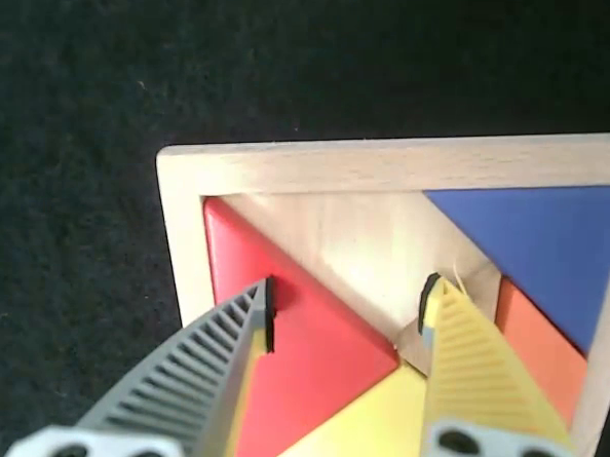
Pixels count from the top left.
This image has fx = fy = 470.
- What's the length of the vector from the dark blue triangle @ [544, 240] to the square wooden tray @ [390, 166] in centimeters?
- About 4.5cm apart.
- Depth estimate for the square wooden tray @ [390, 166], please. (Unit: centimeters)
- I'd estimate 11.5cm.
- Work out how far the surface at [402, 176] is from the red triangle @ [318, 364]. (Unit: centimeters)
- It's about 5.9cm.
